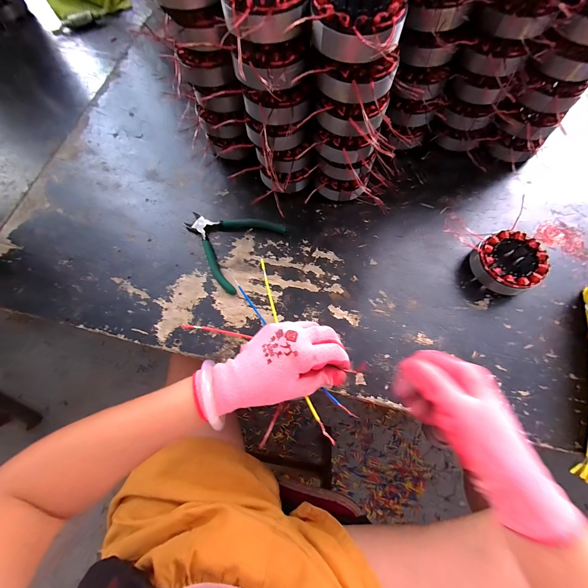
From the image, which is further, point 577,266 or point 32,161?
point 32,161

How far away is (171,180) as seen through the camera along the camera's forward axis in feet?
1.473

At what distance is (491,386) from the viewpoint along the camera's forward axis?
8.85 inches

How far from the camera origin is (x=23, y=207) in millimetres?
421

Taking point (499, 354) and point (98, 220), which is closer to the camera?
point (499, 354)

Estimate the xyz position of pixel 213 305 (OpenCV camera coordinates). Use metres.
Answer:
(-0.113, 0.016, 0.373)

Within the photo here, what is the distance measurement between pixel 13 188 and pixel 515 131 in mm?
821

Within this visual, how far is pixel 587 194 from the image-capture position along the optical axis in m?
0.429

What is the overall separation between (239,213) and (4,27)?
2.315 ft

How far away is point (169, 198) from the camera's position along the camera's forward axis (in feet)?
1.437

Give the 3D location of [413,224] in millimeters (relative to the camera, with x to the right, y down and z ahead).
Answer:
(189, -109, 420)

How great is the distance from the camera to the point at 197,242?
406 mm

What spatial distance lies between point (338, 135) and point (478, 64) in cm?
21.9

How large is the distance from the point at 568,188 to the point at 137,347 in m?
1.149

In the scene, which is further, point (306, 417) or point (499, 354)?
point (306, 417)

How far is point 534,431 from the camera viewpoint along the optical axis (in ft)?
1.042

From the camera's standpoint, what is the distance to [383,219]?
427mm

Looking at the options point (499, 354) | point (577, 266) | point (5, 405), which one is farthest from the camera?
point (5, 405)

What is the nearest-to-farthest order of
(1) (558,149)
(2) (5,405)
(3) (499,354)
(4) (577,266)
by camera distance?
(3) (499,354), (4) (577,266), (1) (558,149), (2) (5,405)

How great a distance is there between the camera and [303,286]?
38.7 centimetres

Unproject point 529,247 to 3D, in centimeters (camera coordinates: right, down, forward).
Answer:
(32.5, -6.4, 36.8)

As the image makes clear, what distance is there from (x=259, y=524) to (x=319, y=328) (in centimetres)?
25.0

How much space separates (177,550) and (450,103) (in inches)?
27.51
